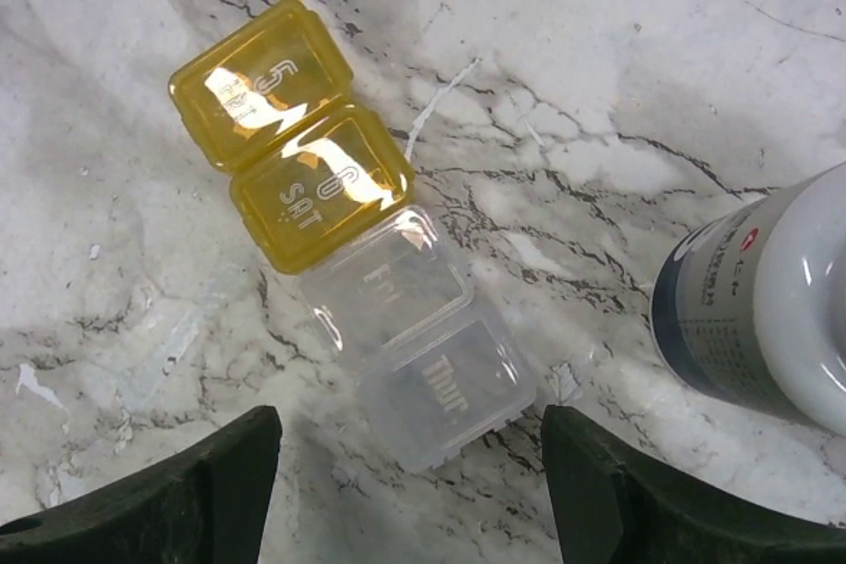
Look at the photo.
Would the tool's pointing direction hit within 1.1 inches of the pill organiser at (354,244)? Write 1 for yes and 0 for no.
0

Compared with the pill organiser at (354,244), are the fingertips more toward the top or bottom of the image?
bottom

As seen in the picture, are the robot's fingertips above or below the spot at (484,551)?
above

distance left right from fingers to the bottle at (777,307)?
right by 6 centimetres

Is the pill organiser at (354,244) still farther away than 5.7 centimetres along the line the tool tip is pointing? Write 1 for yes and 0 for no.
0

